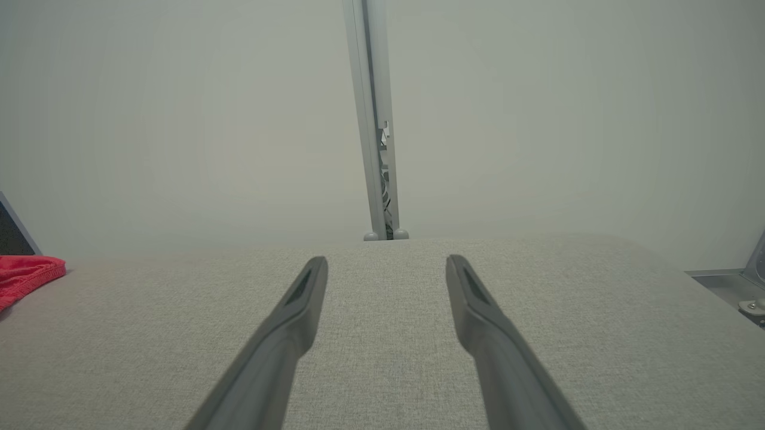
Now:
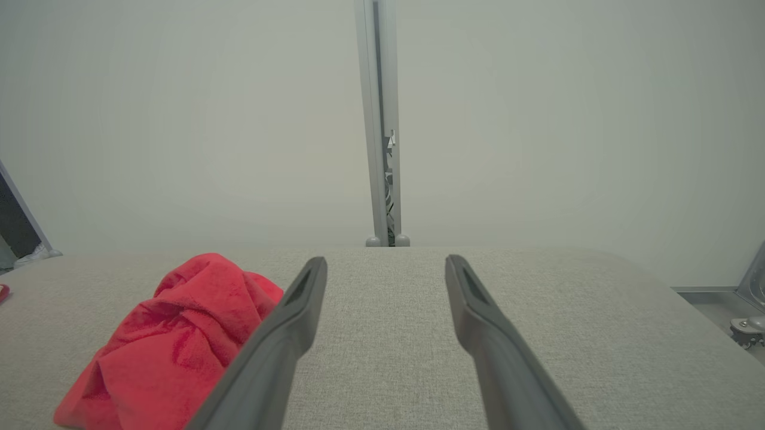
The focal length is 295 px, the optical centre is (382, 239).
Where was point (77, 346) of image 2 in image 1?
[63, 353]
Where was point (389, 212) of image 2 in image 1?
[387, 208]
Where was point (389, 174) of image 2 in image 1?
[385, 171]
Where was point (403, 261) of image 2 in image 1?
[402, 253]
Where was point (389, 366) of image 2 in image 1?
[390, 361]
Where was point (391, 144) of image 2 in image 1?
[384, 137]
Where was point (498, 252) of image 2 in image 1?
[500, 241]
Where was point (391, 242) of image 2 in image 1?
[389, 237]
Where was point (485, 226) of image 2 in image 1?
[485, 217]
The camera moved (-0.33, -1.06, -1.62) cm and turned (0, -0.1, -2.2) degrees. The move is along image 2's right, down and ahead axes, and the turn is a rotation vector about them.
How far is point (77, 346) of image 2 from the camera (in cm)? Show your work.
Match in image 1: (63, 353)
Lens distortion: too large to triangulate
Depth ≈ 29.1 cm
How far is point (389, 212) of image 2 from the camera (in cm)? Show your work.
Match in image 1: (387, 208)
Lens distortion: small
Corrected for the turn = (387, 208) rotated by (0, 0.1, 2.2) degrees = (389, 208)
Disparity in y = 208 - 212 = -4 px, too small to triangulate
Depth ≈ 75.7 cm
